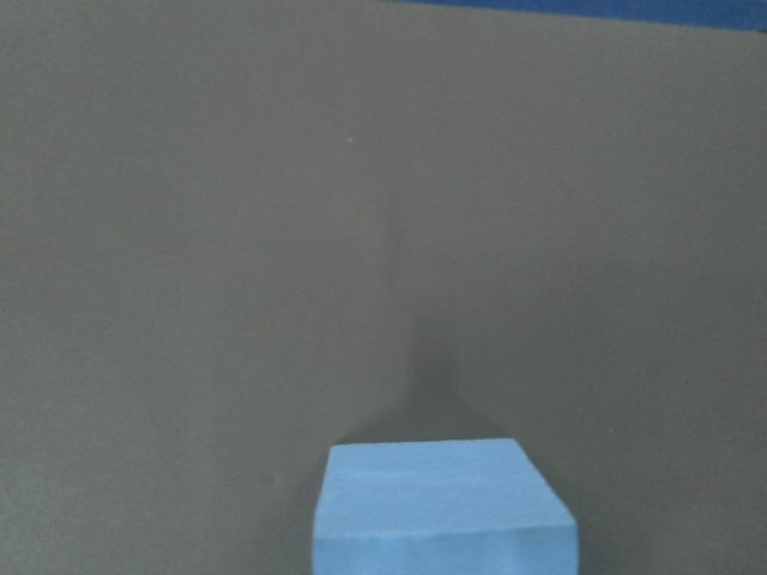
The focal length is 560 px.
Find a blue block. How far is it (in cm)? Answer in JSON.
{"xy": [427, 508], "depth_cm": 12.9}
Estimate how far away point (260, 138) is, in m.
0.18
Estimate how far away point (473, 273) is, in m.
0.19
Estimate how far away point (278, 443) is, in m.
0.19
